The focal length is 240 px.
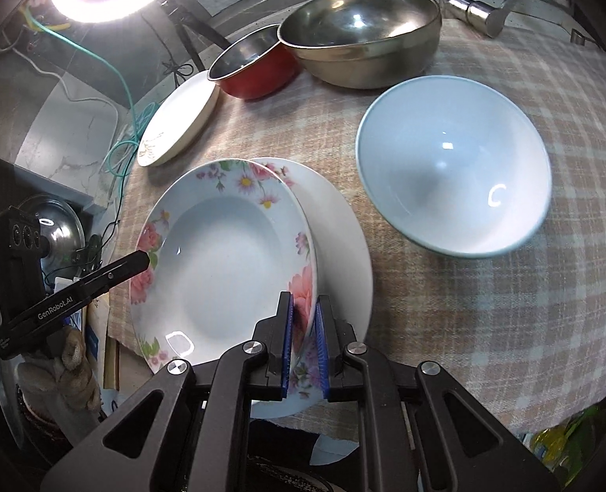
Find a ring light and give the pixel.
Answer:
[101, 4]

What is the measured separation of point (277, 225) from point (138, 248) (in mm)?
136

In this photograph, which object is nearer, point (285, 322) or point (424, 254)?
point (285, 322)

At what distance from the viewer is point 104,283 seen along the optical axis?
138 mm

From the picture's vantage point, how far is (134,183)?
338 millimetres

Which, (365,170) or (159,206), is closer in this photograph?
(365,170)

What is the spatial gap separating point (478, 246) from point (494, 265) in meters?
0.059

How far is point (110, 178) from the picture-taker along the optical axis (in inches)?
18.74

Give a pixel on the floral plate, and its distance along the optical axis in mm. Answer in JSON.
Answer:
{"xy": [220, 261], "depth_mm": 180}

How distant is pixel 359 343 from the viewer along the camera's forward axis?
0.080 m

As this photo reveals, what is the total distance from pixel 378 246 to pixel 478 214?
0.069 metres

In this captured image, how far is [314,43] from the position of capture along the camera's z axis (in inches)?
6.48

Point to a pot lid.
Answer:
[58, 226]

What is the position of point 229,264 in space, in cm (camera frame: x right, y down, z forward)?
(-5.4, 1.4, 17.5)

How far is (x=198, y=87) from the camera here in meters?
0.301

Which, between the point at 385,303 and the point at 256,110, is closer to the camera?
the point at 385,303

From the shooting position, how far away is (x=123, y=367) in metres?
0.315

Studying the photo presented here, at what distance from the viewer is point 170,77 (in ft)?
1.350

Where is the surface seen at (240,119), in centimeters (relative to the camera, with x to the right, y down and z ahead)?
(-7.1, -14.4, 24.5)

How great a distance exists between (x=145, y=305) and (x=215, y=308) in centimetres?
7.2
